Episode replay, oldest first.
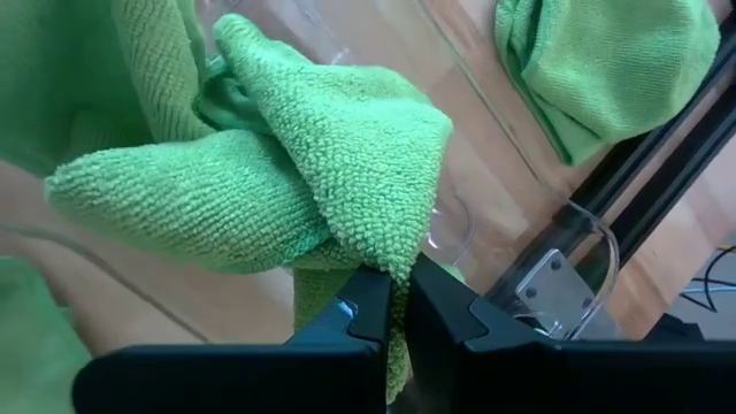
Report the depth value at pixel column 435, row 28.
25.1 centimeters

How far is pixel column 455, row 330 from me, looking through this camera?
6.3 centimeters

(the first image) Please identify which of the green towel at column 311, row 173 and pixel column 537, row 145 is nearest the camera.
The green towel at column 311, row 173

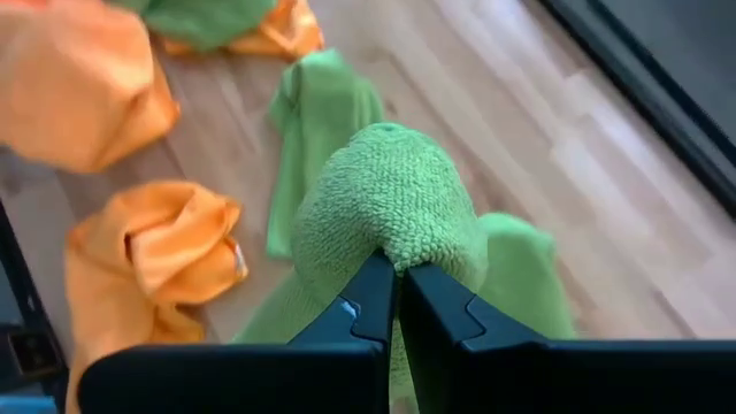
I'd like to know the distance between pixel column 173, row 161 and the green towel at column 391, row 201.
41.5 centimeters

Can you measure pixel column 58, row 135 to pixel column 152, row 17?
21.3 centimeters

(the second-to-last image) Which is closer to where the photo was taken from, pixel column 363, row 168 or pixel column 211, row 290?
Pixel column 363, row 168

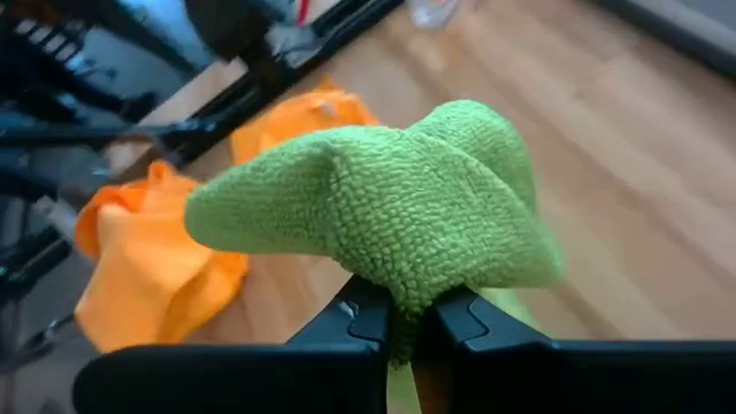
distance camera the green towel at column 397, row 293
8.1 centimeters

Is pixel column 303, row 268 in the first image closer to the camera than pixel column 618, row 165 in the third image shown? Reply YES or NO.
YES

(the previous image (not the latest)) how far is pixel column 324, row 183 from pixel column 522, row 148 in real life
41.1 centimeters

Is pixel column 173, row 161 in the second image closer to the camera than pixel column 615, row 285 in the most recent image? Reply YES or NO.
NO

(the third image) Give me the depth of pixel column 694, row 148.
33.3 centimeters

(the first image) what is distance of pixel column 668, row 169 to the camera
32.2 centimeters

